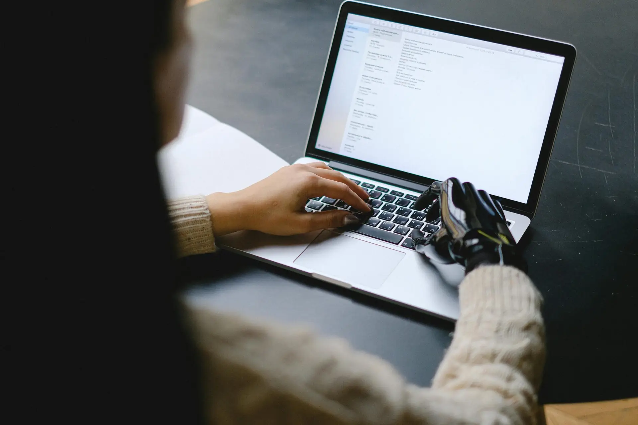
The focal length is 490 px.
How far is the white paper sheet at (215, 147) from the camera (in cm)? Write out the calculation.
Opposite edges: (158, 161), (287, 162)
Actual span: about 23.9 cm
Span in the image = sqrt((287 - 158)^2 + (162 - 161)^2) = 129 px
Distance = focal length * actual span / span in the image = 490 * 23.9 / 129 = 90.8 cm
